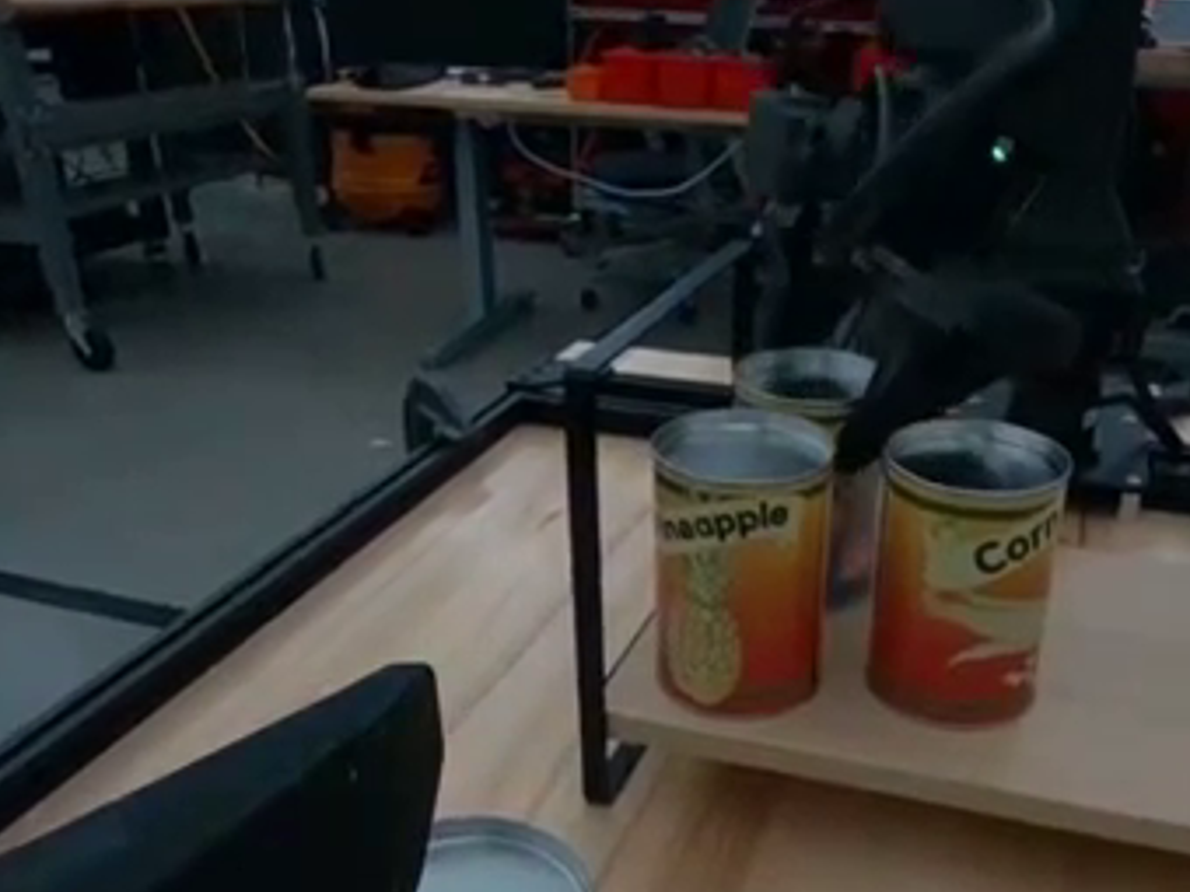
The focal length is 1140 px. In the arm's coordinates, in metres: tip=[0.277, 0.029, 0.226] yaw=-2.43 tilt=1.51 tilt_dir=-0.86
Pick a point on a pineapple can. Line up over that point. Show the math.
Pineapple can: pixel (743, 459)
Going straight down, the gripper lands: below the image
Offset right in the image ≈ -0.011 m
Offset up in the image ≈ 0.291 m
Image right, in the arm's axes = (cos(yaw), sin(yaw)) = (cos(-2.43), sin(-2.43)) = (-0.757, -0.653)
Image up, in the arm's axes = (-sin(yaw), cos(yaw)) = (0.653, -0.757)
Move = offset right · image right + offset up · image up = -0.011 · (-0.757, -0.653) + 0.291 · (0.653, -0.757) = (0.198, -0.213) m
Target = tip + move = (0.277, 0.029) + (0.198, -0.213) = (0.475, -0.184) m
Distance to move = √(0.198² + (-0.213)²) = 0.291 m
Lined up to begin with (within 0.02 m)? 0.291 ≥ 0.02, so no
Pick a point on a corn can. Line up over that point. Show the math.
Corn can: pixel (806, 383)
Going straight down, the gripper lands: below the image
Offset right in the image ≈ 0.014 m
Offset up in the image ≈ 0.368 m
Image right, in the arm's axes = (cos(yaw), sin(yaw)) = (cos(-2.43), sin(-2.43)) = (-0.757, -0.653)
Image up, in the arm's axes = (-sin(yaw), cos(yaw)) = (0.653, -0.757)
Move = offset right · image right + offset up · image up = 0.014 · (-0.757, -0.653) + 0.368 · (0.653, -0.757) = (0.230, -0.288) m
Target = tip + move = (0.277, 0.029) + (0.230, -0.288) = (0.507, -0.259) m
Distance to move = √(0.230² + (-0.288)²) = 0.369 m
Lined up to begin with (within 0.02 m)? 0.369 ≥ 0.02, so no
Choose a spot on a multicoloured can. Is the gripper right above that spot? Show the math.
Multicoloured can: pixel (978, 473)
Going straight down, the gripper lands: below the image
Offset right in the image ≈ 0.075 m
Offset up in the image ≈ 0.300 m
Image right, in the arm's axes = (cos(yaw), sin(yaw)) = (cos(-2.43), sin(-2.43)) = (-0.757, -0.653)
Image up, in the arm's axes = (-sin(yaw), cos(yaw)) = (0.653, -0.757)
Move = offset right · image right + offset up · image up = 0.075 · (-0.757, -0.653) + 0.300 · (0.653, -0.757) = (0.139, -0.276) m
Target = tip + move = (0.277, 0.029) + (0.139, -0.276) = (0.416, -0.247) m
Distance to move = √(0.139² + (-0.276)²) = 0.309 m
Lined up (within 0.02 m)? 0.309 ≥ 0.02, so no
